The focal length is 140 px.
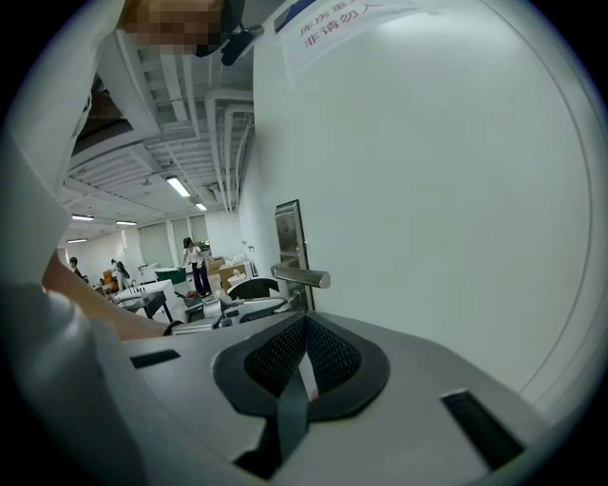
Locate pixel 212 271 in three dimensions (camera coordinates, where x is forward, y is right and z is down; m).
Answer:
(4.103, -3.008, 1.049)

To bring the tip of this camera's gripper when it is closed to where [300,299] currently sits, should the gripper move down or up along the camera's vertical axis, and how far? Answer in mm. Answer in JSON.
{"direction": "down", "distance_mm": 78}

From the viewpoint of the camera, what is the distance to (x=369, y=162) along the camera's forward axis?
15.9 centimetres

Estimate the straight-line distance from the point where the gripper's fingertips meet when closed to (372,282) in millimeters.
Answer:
129

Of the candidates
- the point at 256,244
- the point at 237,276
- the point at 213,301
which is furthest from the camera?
the point at 237,276

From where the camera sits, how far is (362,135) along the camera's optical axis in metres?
0.155

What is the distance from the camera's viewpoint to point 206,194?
11.384 feet

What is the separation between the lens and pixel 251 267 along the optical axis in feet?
11.073

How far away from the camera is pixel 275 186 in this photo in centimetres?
30.7

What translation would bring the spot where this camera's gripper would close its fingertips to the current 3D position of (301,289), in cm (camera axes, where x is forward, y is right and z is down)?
(18.6, -0.1, 5.1)

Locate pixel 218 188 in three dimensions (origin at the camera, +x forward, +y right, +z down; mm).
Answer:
(3478, -2411, -1419)

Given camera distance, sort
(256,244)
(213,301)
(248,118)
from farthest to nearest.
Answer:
(256,244), (248,118), (213,301)

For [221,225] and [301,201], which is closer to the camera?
[301,201]

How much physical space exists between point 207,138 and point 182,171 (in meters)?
1.097

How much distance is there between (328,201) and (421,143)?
0.476 ft

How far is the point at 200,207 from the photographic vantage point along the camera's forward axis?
12.538 ft

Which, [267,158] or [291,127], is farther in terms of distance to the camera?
[267,158]

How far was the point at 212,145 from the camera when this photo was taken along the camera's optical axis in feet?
4.689

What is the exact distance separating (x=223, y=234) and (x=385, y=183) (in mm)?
5278

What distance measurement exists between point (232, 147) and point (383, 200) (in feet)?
7.979

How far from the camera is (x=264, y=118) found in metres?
0.294

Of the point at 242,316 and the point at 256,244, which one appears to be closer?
the point at 242,316

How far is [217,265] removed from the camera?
13.927 feet

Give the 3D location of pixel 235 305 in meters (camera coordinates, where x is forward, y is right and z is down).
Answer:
(0.214, -0.118, 0.110)

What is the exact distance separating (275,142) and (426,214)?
316 millimetres

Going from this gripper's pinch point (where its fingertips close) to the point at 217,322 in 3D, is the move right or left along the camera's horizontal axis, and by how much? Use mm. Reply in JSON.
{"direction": "left", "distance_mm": 112}

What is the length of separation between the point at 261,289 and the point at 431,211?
4.305ft
